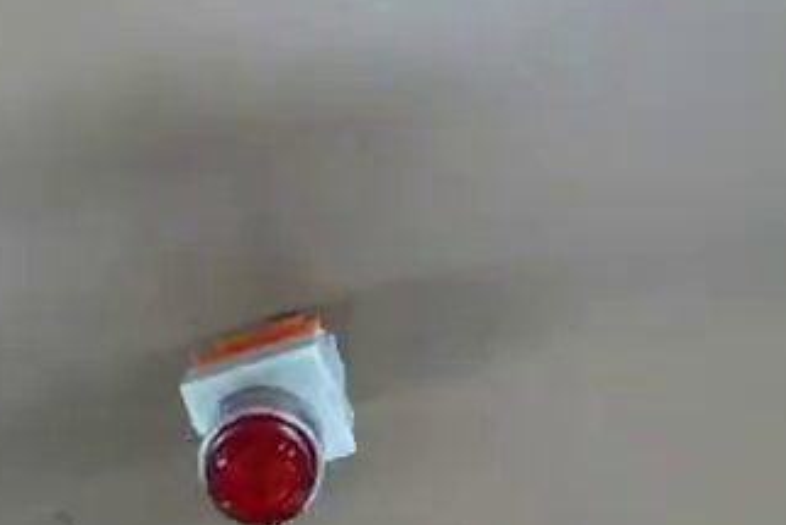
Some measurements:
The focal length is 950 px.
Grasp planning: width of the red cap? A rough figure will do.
Best guess: 24 mm.
